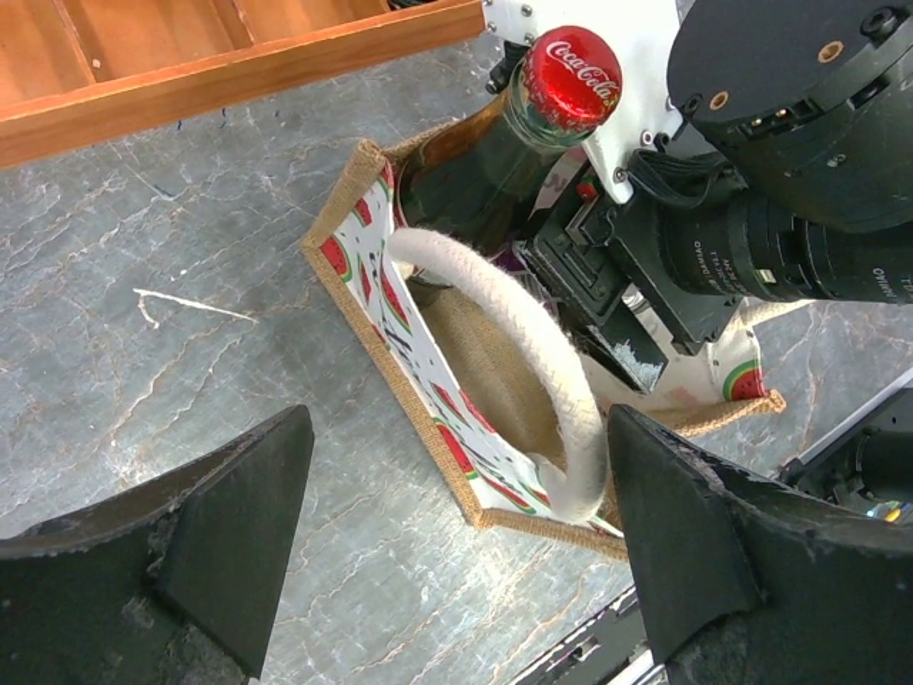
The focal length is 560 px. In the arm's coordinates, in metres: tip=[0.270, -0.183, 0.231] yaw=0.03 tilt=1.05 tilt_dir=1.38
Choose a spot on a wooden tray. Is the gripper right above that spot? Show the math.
Wooden tray: pixel (93, 70)
Where the gripper would land: (338, 416)
Gap right in the image ~ -0.139 m
Gap up in the image ~ 0.183 m
Image right, in the arm's axes = (cos(yaw), sin(yaw)) = (cos(0.03), sin(0.03)) = (1.000, 0.030)
Image up, in the arm's axes = (-sin(yaw), cos(yaw)) = (-0.030, 1.000)
Move = gap right * image right + gap up * image up = -0.139 * (1.000, 0.030) + 0.183 * (-0.030, 1.000) = (-0.144, 0.179) m
New position = tip + move = (0.270, -0.183) + (-0.144, 0.179) = (0.126, -0.004) m
Distance to move = sqrt((-0.144)**2 + 0.179**2) = 0.230 m
Lined up (within 0.02 m)? 0.230 >= 0.02, so no
